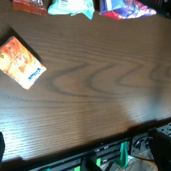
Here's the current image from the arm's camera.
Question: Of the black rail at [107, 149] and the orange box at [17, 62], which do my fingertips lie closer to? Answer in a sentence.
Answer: From the fingertips, the nearer of the black rail at [107, 149] and the orange box at [17, 62] is the orange box.

